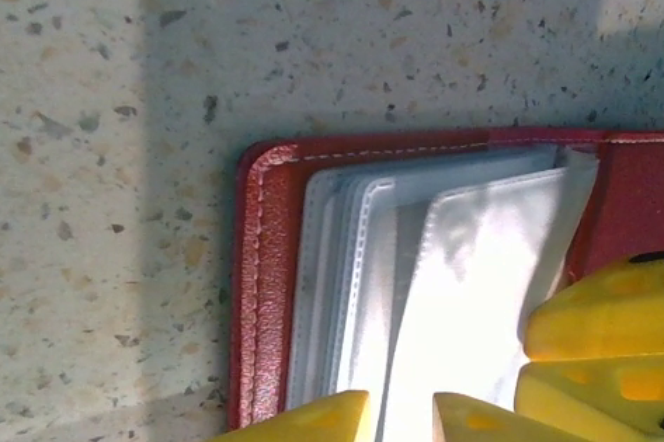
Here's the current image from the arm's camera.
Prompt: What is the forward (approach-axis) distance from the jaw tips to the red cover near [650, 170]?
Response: ~8.6 centimeters

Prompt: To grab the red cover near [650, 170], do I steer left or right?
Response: right

